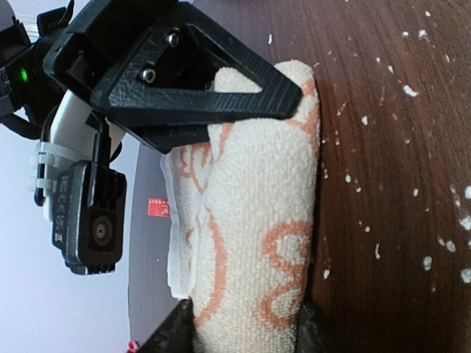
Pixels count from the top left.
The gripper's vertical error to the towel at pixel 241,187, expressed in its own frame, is 2.0 in up.
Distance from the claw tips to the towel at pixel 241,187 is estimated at 2.1 in.
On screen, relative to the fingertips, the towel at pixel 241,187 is higher.
